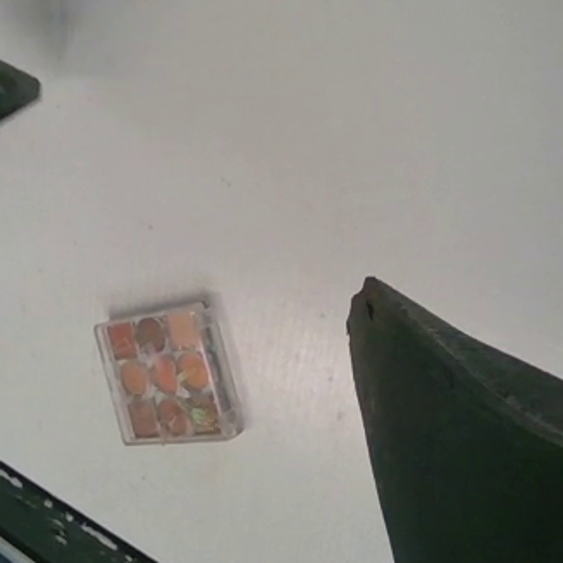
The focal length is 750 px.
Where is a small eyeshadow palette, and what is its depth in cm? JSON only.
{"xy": [171, 384], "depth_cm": 36.7}
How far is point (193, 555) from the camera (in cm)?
37.7
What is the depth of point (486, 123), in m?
0.265
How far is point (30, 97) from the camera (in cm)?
37.5
